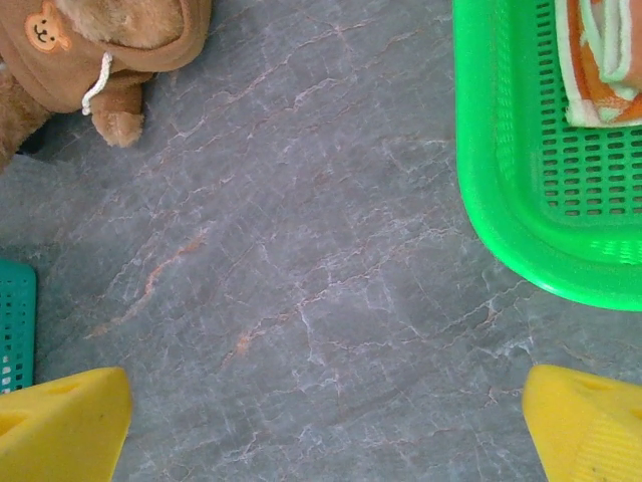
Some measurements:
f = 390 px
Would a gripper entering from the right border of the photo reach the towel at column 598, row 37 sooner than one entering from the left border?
yes

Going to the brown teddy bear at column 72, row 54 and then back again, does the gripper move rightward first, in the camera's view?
no

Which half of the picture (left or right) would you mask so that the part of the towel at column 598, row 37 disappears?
right

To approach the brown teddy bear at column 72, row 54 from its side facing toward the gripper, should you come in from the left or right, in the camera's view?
right

